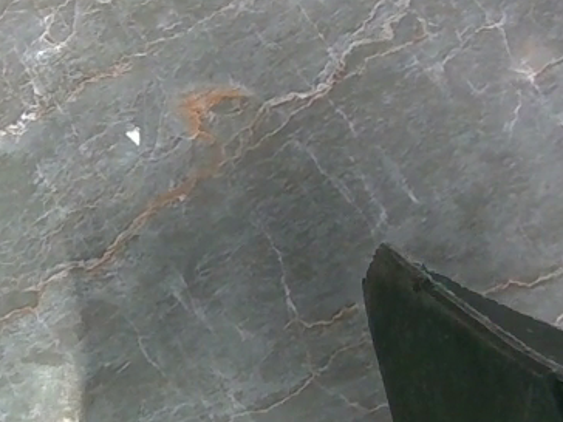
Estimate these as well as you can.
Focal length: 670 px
Could you estimate how far the spot at (280, 401) is from the camera, in inches? Answer: ~6.5 inches
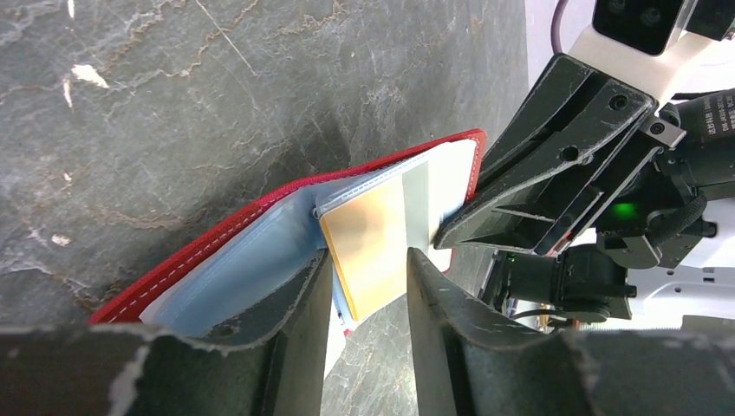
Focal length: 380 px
Could you estimate how far the spot at (143, 46) is from the camera, in inches? Answer: ~4.2 inches
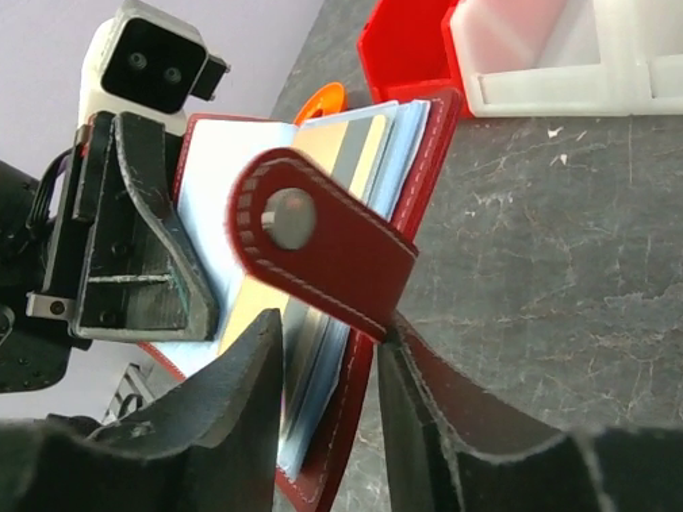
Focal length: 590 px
Could you estimate how far the spot at (409, 84) is from the camera, in inches? Answer: ~19.8 inches
